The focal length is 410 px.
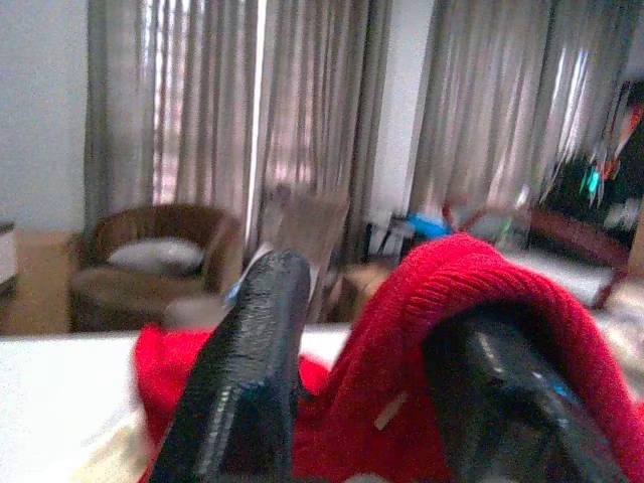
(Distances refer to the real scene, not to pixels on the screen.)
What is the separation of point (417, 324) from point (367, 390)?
0.02m

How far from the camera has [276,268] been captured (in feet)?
0.28

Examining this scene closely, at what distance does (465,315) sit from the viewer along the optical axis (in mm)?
68

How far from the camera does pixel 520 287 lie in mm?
67

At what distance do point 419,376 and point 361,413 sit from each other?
16mm

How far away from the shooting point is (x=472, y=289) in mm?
68

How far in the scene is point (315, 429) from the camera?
100 millimetres

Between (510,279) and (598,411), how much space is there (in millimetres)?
24

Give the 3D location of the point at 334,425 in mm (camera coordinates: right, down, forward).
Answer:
(2, 43, 95)

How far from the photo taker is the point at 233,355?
0.06m

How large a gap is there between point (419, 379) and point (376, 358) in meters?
0.01

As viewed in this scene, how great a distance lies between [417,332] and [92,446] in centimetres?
44.4

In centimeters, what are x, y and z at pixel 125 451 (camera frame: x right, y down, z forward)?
(-19.1, 20.2, 39.1)

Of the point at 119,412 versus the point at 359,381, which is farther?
the point at 119,412

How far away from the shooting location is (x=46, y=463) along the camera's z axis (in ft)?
1.22

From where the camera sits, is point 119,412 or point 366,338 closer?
point 366,338

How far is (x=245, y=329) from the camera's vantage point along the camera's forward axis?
65mm

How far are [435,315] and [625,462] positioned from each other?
36 millimetres

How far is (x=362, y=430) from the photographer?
0.09 meters

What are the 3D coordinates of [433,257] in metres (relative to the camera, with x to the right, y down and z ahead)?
(0.021, 0.003, 0.079)
